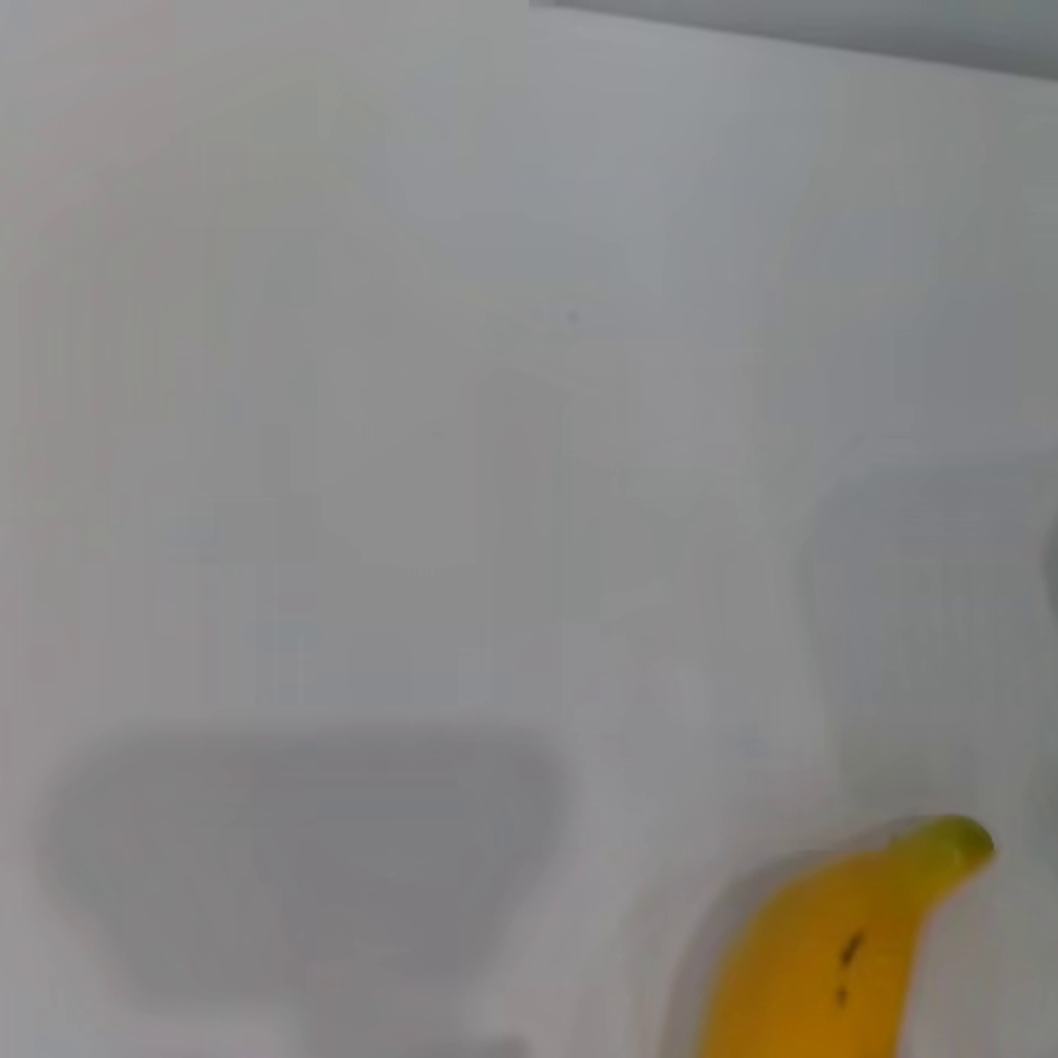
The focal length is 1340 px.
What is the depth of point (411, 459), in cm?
33.5
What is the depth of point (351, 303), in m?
0.357
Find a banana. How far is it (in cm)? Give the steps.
Location: (812, 979)
Endpoints: (766, 903), (908, 974)
Size in pixels = √((908 - 766)² + (974 - 903)²) = 159 px
True size ≈ 3.0 cm
Depth = focal length × true size / size in pixels = 1340 × 3.0 / 159 = 25.3 cm
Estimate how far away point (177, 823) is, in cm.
27.8
